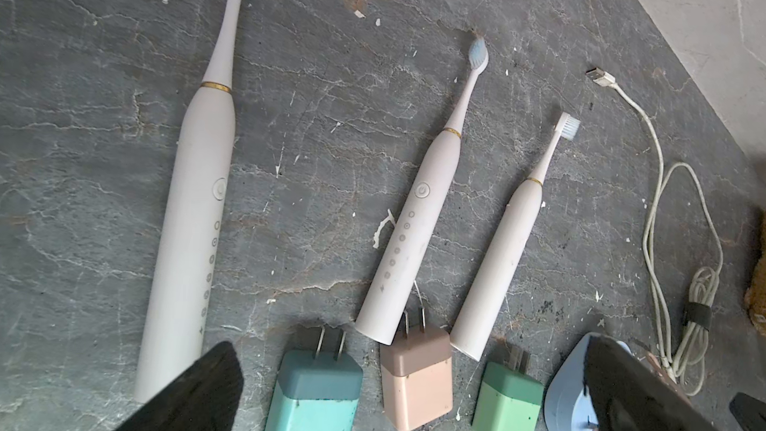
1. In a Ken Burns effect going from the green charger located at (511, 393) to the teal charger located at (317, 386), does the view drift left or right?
left
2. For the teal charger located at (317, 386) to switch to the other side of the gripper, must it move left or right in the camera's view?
right
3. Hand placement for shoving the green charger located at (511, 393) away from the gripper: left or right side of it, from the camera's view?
left
